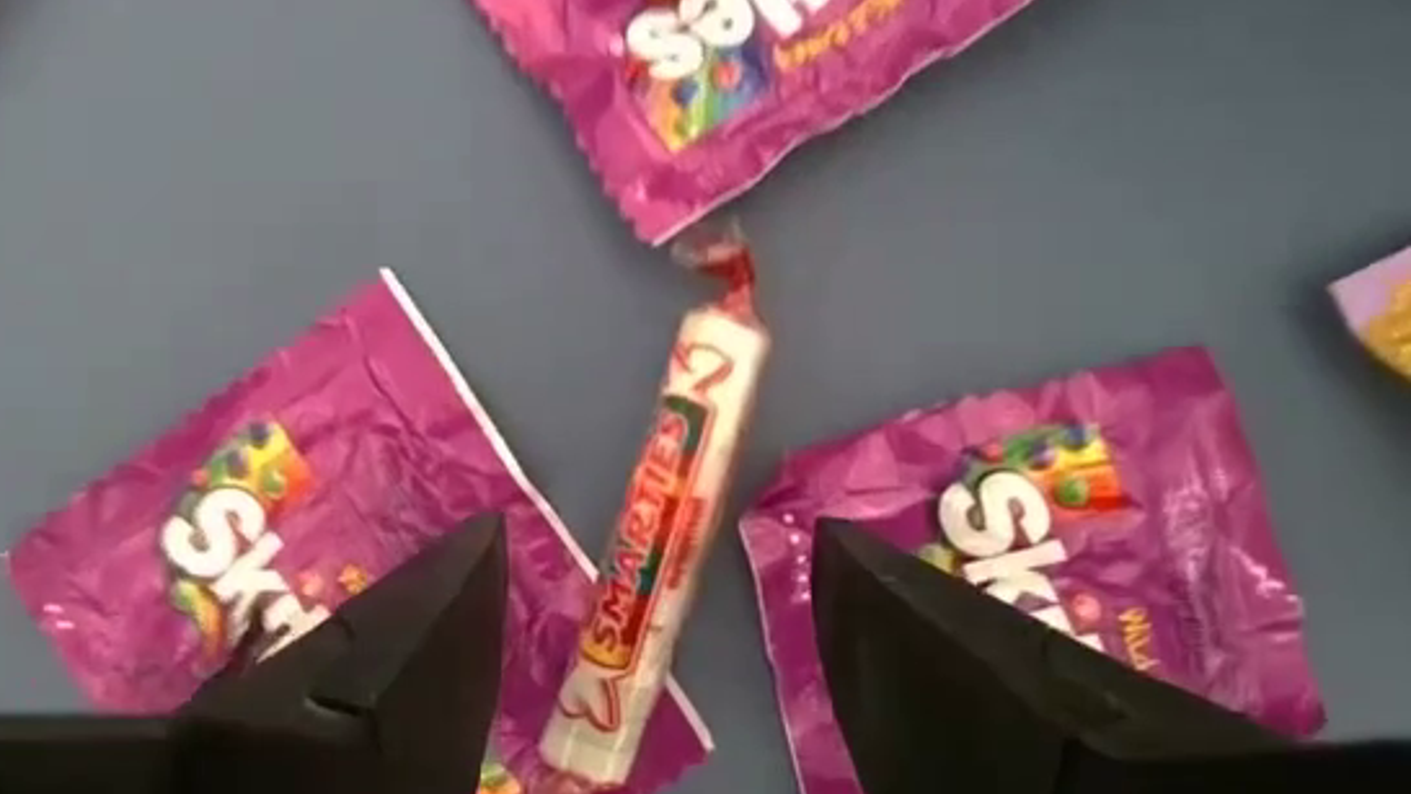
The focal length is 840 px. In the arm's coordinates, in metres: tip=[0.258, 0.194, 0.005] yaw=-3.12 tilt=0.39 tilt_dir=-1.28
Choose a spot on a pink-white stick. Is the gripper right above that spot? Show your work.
Pink-white stick: at (655, 549)
Going straight down, the gripper lands at: (670, 544)
Offset right in the image ≈ -0.002 m
Offset up in the image ≈ -0.001 m
Image right, in the arm's axes = (cos(yaw), sin(yaw)) = (cos(-3.12), sin(-3.12)) = (-1.000, -0.022)
Image up, in the arm's axes = (-sin(yaw), cos(yaw)) = (0.022, -1.000)
Move = offset right × image right + offset up × image up = -0.002 × (-1.000, -0.022) + (-0.001) × (0.022, -1.000) = (0.002, 0.001) m
Goal = tip + move = (0.258, 0.194) + (0.002, 0.001) = (0.260, 0.195) m
Length of the move = √(0.002² + 0.001²) = 0.002 m
Lined up (within 0.02 m)? 0.002 < 0.02, so yes
